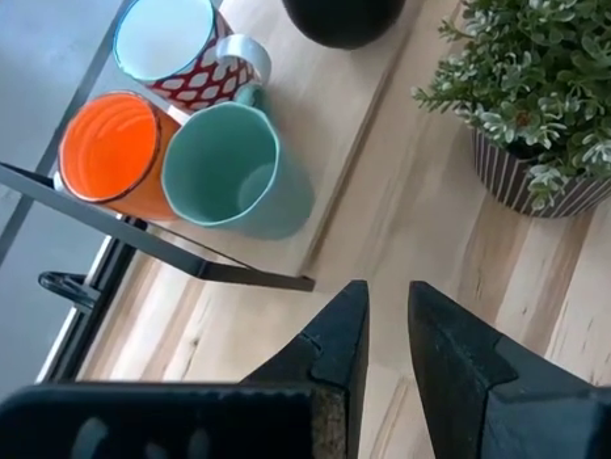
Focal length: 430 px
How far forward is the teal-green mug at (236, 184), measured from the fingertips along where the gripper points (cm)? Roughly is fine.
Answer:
About 26 cm
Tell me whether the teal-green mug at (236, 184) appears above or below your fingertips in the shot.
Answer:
Above
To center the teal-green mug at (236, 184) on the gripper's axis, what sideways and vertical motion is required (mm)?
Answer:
Left by 112 mm, down by 35 mm
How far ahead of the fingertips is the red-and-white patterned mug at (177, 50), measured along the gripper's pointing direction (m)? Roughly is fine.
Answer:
About 0.23 m
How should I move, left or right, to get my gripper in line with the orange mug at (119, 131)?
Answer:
Left
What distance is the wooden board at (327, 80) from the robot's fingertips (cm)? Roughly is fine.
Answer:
About 33 cm
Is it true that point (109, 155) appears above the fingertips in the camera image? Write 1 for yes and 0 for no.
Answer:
1
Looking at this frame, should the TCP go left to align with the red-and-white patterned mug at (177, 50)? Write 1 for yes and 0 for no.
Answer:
1
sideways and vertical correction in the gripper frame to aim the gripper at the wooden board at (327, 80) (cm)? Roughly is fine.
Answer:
Left by 4 cm, up by 5 cm
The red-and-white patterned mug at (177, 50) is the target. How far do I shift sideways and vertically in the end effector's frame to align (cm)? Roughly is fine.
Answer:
Left by 14 cm, up by 7 cm
